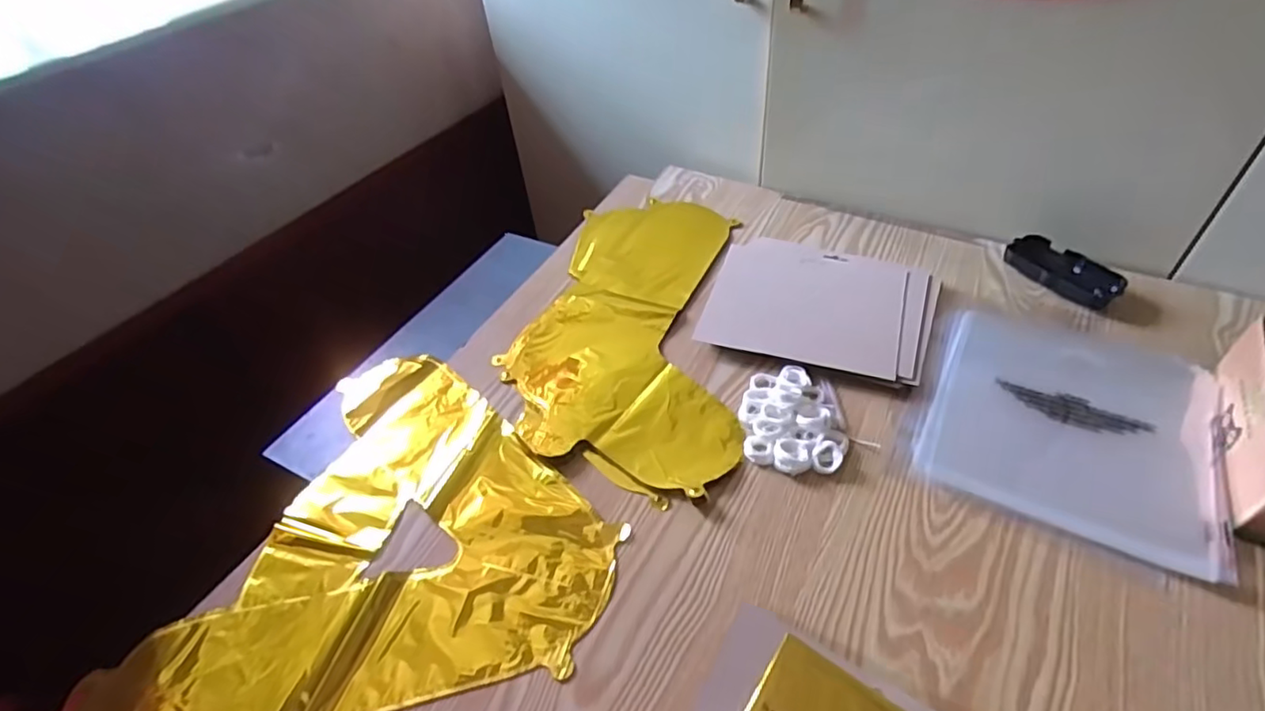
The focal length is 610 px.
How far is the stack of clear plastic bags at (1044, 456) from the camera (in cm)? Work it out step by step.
Opposite edges: (912, 441), (1233, 549)
Actual span ≈ 29.0 cm
Span in the image = √((1233 - 912)² + (549 - 441)²) = 339 px
Distance from the camera = focal length × actual span / span in the image = 610 × 29.0 / 339 = 52.2 cm
